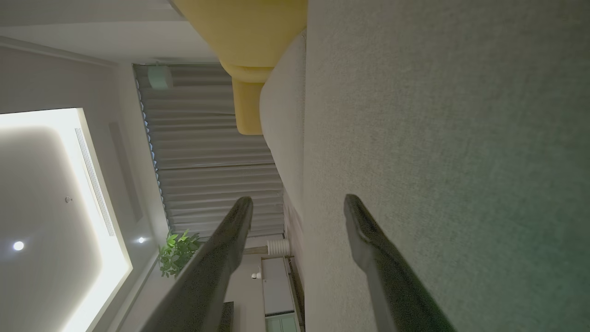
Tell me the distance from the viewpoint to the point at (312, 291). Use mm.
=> around 384 mm
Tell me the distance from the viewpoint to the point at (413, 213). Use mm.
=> around 134 mm
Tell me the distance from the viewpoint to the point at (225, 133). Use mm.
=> around 3640 mm
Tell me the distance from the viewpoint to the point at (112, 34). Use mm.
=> around 1681 mm
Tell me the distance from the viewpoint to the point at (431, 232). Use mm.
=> around 123 mm
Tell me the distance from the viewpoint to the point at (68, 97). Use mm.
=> around 2261 mm
